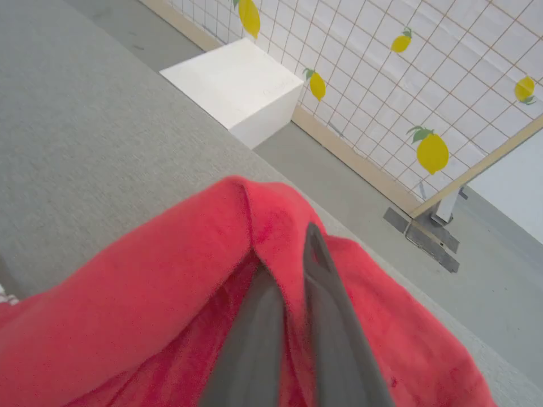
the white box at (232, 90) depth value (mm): 671
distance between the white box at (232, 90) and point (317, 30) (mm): 241
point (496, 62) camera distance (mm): 460
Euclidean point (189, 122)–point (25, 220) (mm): 172
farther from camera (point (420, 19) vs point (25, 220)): point (420, 19)
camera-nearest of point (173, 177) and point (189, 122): point (173, 177)
